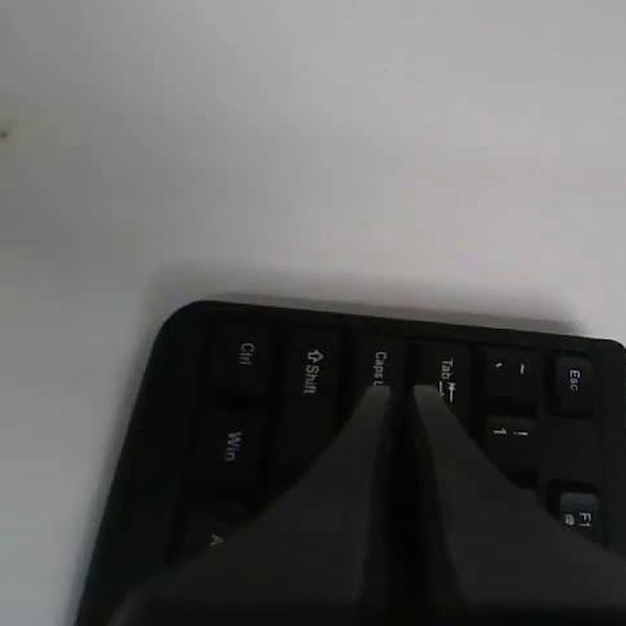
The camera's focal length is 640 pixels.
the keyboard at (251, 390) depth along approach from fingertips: 53 mm
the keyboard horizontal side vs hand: left
